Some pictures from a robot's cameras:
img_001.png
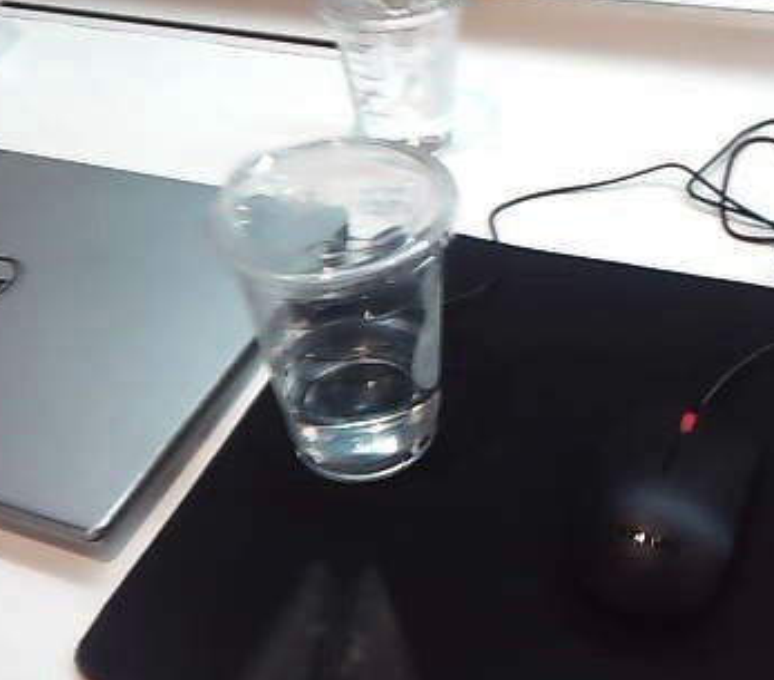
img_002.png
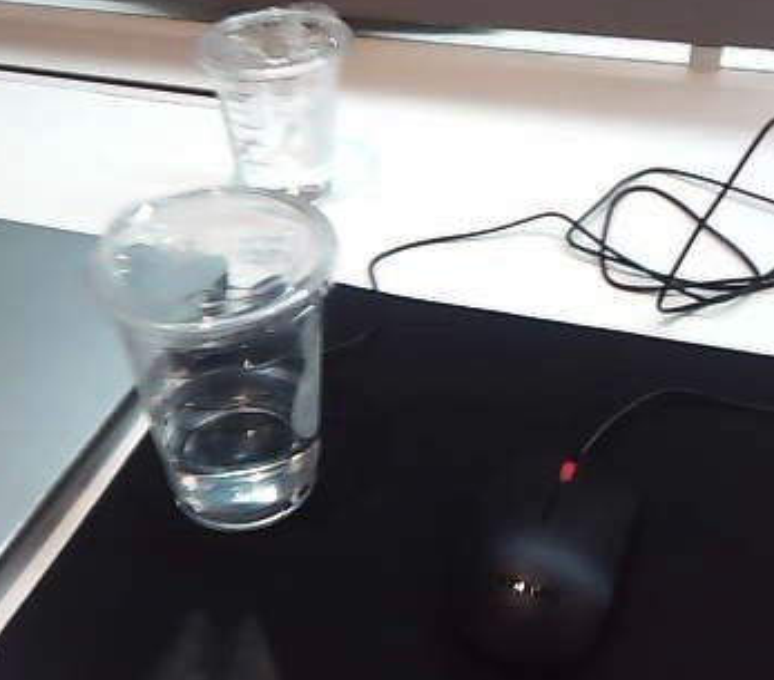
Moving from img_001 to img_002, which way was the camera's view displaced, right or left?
right

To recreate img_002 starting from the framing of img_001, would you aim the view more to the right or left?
right

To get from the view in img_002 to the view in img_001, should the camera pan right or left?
left

